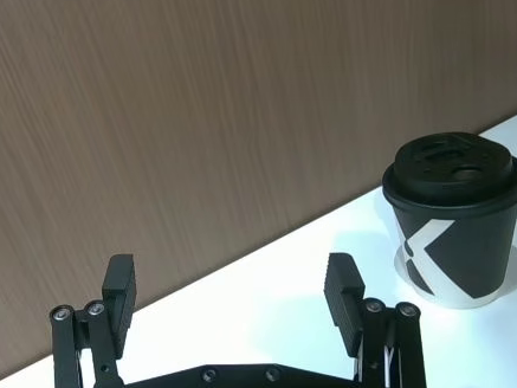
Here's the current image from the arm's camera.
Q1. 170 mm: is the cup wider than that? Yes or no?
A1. no

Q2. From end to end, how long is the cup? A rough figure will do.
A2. approx. 122 mm

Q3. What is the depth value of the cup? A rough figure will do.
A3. approx. 287 mm

